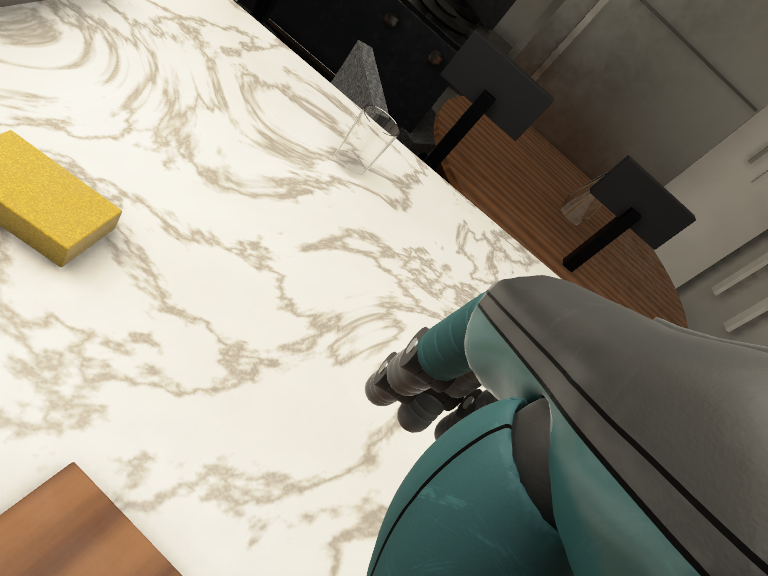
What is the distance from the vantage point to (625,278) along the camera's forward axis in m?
2.004

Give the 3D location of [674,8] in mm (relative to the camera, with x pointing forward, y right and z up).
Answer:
(2067, 1086, 1045)

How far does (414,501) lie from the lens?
0.302 feet

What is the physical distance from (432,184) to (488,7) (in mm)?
1752

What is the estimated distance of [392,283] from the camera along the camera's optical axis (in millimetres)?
814

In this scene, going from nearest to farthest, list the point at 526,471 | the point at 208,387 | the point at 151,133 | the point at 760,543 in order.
1. the point at 760,543
2. the point at 526,471
3. the point at 208,387
4. the point at 151,133

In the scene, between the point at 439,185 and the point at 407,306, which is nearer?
the point at 407,306

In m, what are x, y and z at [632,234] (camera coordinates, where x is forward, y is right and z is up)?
(2.374, 1.067, 0.230)

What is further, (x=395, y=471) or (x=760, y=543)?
(x=395, y=471)

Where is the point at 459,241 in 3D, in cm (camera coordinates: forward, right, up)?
(100.8, 13.8, 8.5)

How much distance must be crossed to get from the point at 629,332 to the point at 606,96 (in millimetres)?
2512

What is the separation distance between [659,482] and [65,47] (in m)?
0.846

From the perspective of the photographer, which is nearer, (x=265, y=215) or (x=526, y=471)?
(x=526, y=471)

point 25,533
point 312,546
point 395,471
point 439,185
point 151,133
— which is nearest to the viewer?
point 25,533

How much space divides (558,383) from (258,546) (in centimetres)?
46.5

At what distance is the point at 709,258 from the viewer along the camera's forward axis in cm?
271.1

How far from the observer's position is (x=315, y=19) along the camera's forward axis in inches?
83.58

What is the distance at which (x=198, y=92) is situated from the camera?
815 millimetres

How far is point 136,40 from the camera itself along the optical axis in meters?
0.802

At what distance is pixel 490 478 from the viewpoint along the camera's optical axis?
0.276 feet

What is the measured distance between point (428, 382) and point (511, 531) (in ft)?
0.317

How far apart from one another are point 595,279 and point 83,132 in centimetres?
159.6

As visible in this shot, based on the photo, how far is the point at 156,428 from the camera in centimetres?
48.7
